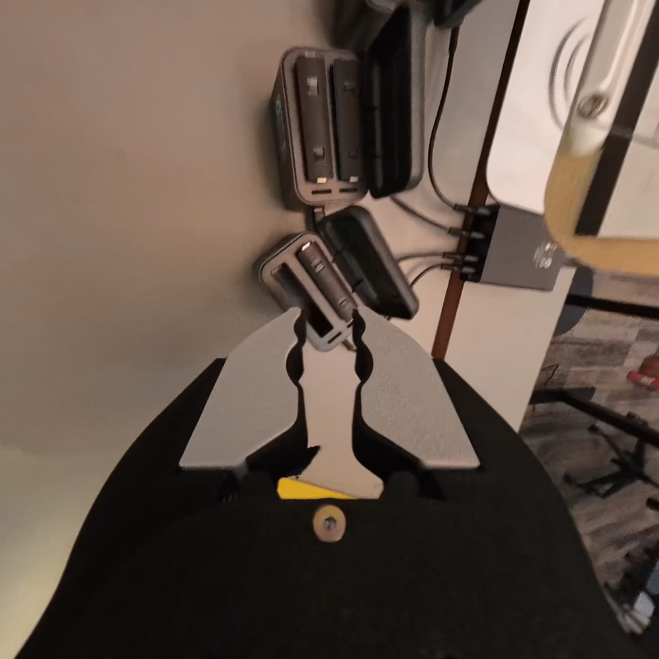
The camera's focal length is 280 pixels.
Input: Order the spot at (205, 161) and the spot at (244, 447) by distance to the camera: which is closest? Format: JSON
Output: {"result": "spot at (244, 447)"}
Input: Roughly how much farther back than the spot at (620, 252) is the spot at (187, 228)? (Unit: meters) Format: JSON
Output: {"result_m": 0.043}
Input: Which of these is closer to the viewer: the spot at (614, 345) or the spot at (533, 176)? Format: JSON
Output: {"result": "spot at (533, 176)"}
